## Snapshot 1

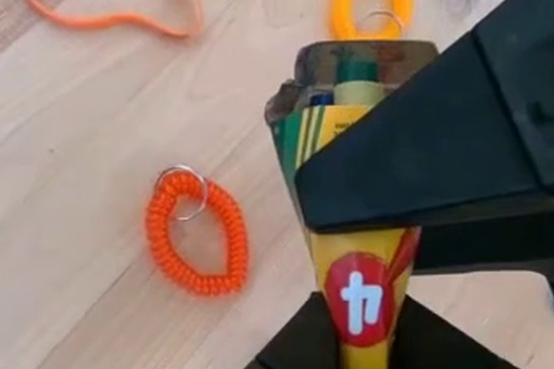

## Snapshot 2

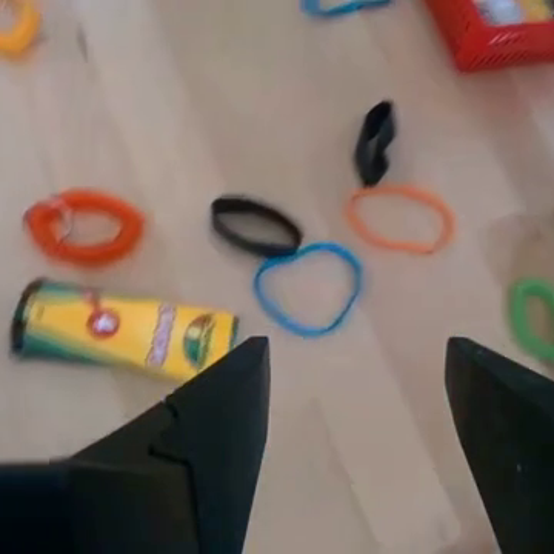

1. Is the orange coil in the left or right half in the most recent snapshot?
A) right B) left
B
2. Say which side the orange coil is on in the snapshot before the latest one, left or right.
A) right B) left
B
